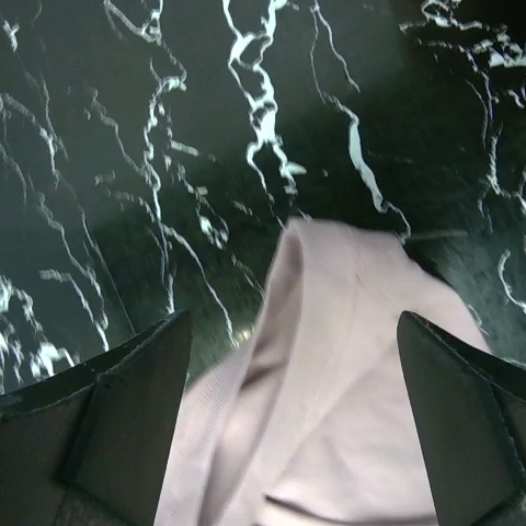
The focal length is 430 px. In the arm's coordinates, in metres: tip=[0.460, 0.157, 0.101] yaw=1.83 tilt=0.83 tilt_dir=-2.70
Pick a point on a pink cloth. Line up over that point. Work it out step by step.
Pink cloth: pixel (295, 433)
Going straight down, the gripper lands at: (321, 298)
Error right in the image ≈ -0.014 m
Error up in the image ≈ -0.073 m
Image right, in the arm's axes = (cos(yaw), sin(yaw)) = (cos(1.83), sin(1.83)) = (-0.256, 0.967)
Image up, in the arm's axes = (-sin(yaw), cos(yaw)) = (-0.967, -0.256)
Move = error right * image right + error up * image up = -0.014 * (-0.256, 0.967) + (-0.073) * (-0.967, -0.256) = (0.074, 0.005) m
Goal = tip + move = (0.460, 0.157) + (0.074, 0.005) = (0.534, 0.162) m
Length of the move = sqrt(0.074^2 + 0.005^2) = 0.074 m
Lined up already (within 0.02 m)? 0.074 >= 0.02, so no
